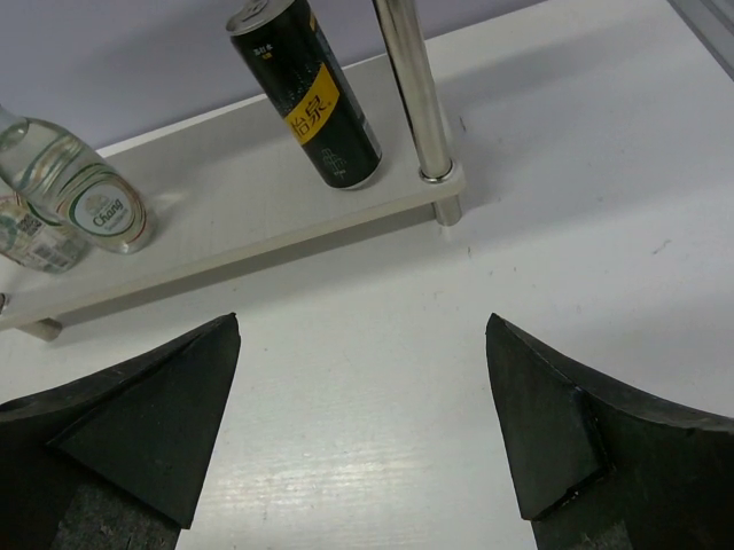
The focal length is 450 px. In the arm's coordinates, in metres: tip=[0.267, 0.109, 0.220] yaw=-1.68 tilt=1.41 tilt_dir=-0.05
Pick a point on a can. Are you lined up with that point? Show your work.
Can: pixel (276, 34)
Going straight down, the gripper lands at: (464, 442)
Error right in the image ≈ -0.064 m
Error up in the image ≈ 0.209 m
Image right, in the arm's axes = (cos(yaw), sin(yaw)) = (cos(-1.68), sin(-1.68)) = (-0.109, -0.994)
Image up, in the arm's axes = (-sin(yaw), cos(yaw)) = (0.994, -0.109)
Move = error right · image right + error up · image up = -0.064 · (-0.109, -0.994) + 0.209 · (0.994, -0.109) = (0.215, 0.041) m
Target = tip + move = (0.267, 0.109) + (0.215, 0.041) = (0.482, 0.150) m
Length of the move = √(0.215² + 0.041²) = 0.219 m
Lined up (within 0.02 m)? 0.219 ≥ 0.02, so no
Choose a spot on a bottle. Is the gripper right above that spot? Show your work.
Bottle: pixel (54, 171)
Going straight down, the gripper lands at: (464, 442)
Error right in the image ≈ -0.271 m
Error up in the image ≈ 0.181 m
Image right, in the arm's axes = (cos(yaw), sin(yaw)) = (cos(-1.68), sin(-1.68)) = (-0.109, -0.994)
Image up, in the arm's axes = (-sin(yaw), cos(yaw)) = (0.994, -0.109)
Move = error right · image right + error up · image up = -0.271 · (-0.109, -0.994) + 0.181 · (0.994, -0.109) = (0.209, 0.250) m
Target = tip + move = (0.267, 0.109) + (0.209, 0.250) = (0.476, 0.359) m
Length of the move = √(0.209² + 0.250²) = 0.326 m
Lined up (within 0.02 m)? 0.326 ≥ 0.02, so no
